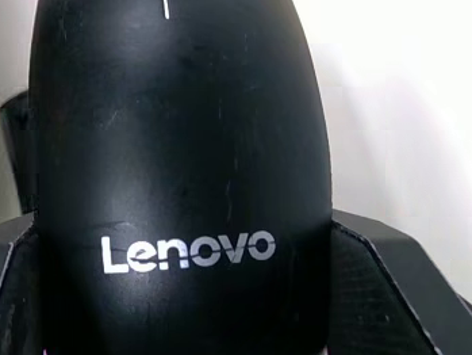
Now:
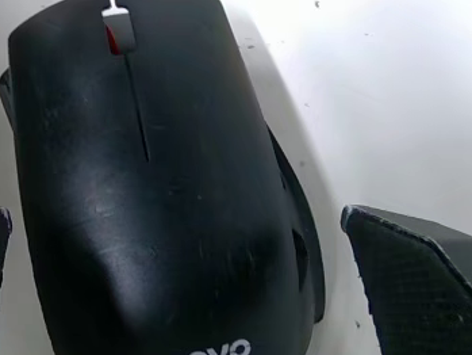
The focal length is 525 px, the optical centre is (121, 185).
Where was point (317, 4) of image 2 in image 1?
hidden
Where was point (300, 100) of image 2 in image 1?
hidden
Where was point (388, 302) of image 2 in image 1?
on the gripper
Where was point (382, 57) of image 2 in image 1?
hidden
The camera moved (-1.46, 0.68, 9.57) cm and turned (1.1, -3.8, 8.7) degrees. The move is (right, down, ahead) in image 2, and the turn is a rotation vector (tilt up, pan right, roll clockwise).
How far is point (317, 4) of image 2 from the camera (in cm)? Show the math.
Match in image 1: hidden, so can't triangulate
Estimated depth ≈ 16.0 cm
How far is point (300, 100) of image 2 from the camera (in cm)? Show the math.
Match in image 1: hidden, so can't triangulate
Estimated depth ≈ 14.6 cm
